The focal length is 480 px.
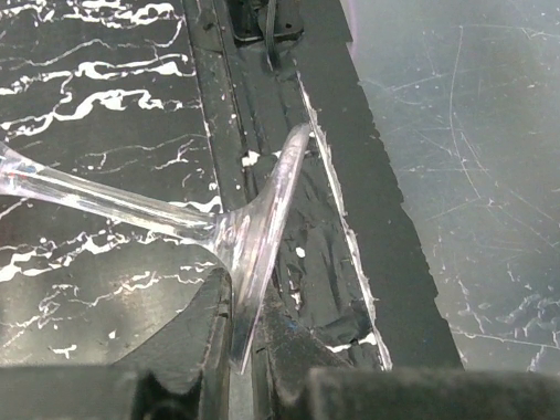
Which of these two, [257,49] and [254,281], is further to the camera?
[257,49]

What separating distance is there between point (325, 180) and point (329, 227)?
4.3 centimetres

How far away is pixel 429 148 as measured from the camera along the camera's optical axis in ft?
1.406

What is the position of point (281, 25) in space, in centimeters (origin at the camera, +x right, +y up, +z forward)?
(0.0, 18.0, 47.5)

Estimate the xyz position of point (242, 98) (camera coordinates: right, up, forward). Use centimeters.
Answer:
(-3.5, 10.2, 44.4)

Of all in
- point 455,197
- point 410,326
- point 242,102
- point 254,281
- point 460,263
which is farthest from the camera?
point 242,102

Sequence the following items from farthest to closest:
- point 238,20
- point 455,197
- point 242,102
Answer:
point 238,20
point 242,102
point 455,197

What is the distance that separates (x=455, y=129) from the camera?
17.33 inches

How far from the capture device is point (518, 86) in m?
0.469

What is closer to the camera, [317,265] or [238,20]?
[317,265]

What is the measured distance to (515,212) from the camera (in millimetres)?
407

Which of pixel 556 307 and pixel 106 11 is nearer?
pixel 556 307

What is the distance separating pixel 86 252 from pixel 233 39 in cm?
25.3

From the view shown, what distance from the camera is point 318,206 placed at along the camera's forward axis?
0.398 m

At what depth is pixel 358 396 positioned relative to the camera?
0.032 m

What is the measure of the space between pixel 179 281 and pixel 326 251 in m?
0.117

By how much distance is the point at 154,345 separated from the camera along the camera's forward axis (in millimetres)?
87

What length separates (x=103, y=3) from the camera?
19.07 inches

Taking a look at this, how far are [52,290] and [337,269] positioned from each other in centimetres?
21.9

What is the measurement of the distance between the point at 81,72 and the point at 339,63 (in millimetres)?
246

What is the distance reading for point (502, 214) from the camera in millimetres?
405

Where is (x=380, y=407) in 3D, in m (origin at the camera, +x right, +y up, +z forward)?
(0.007, -0.013, 0.032)

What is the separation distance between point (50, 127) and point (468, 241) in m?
0.369
